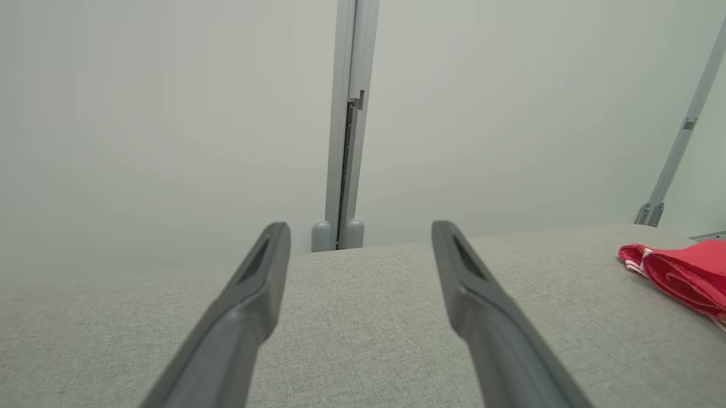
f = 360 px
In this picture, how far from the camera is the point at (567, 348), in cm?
roughly 27.8 cm
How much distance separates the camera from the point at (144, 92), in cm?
roughly 55.4 cm
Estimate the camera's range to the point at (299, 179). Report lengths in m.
roughly 0.697 m
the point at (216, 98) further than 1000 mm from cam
no
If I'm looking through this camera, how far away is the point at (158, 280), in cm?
roughly 33.4 cm
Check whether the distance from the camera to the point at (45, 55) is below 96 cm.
yes
